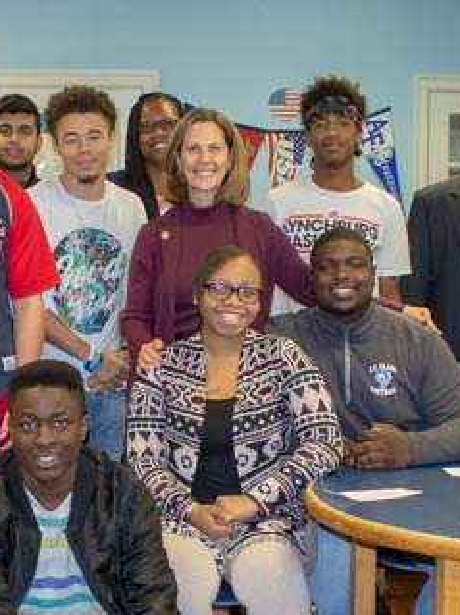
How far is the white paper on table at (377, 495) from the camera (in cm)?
256.4
